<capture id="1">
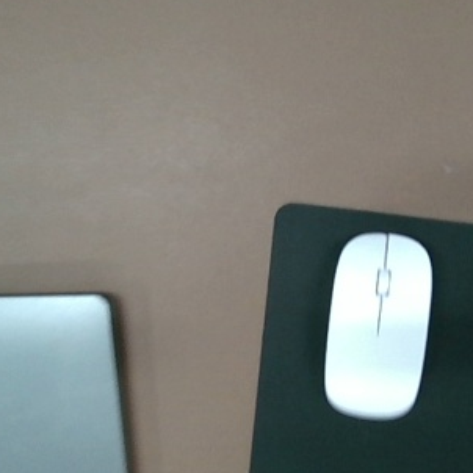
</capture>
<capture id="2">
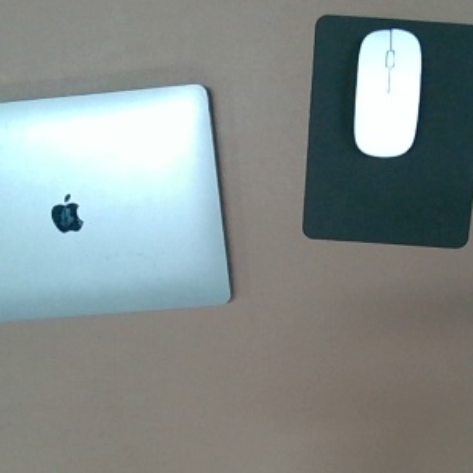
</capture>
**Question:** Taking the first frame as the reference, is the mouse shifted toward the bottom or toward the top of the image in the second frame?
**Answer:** toward the top

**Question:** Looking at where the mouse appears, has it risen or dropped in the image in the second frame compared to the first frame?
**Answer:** risen

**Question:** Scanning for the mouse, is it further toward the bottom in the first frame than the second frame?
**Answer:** yes

